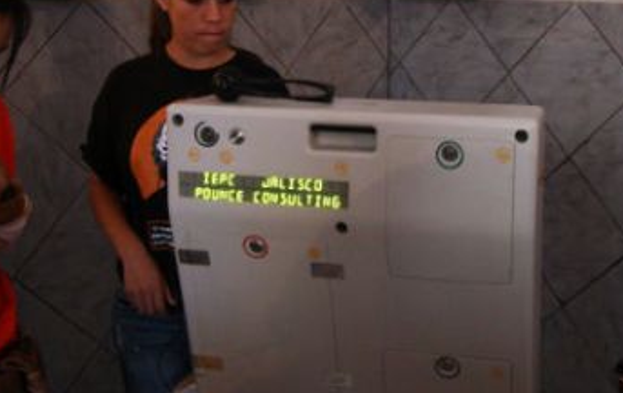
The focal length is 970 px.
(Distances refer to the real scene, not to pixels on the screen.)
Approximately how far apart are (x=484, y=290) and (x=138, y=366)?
1.05 m

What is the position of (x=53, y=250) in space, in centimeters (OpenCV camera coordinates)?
(-70, 15, 277)

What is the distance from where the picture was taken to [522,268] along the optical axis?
1.16 m

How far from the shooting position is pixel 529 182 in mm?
1134

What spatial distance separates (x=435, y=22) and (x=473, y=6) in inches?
5.5

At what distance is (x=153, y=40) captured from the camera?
2.20 meters

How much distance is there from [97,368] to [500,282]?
6.40 feet

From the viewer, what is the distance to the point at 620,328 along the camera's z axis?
109 inches

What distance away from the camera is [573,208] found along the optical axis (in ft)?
9.19

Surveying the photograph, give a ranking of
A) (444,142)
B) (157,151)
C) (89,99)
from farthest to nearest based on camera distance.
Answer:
1. (89,99)
2. (157,151)
3. (444,142)

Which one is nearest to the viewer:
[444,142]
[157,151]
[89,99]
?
[444,142]

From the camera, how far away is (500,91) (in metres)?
2.88

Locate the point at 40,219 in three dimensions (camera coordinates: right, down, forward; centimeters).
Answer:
(-73, 6, 274)

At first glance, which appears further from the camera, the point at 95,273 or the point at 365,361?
the point at 95,273

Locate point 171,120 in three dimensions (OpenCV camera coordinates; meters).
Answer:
(-0.18, -0.10, 1.29)

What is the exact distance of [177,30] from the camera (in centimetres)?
209

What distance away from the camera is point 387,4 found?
3100mm

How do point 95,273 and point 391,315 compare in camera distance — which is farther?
point 95,273

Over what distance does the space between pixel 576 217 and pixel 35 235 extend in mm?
1531

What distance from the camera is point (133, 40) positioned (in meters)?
2.72

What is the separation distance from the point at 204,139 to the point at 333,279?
247 millimetres

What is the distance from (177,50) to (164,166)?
0.28 meters
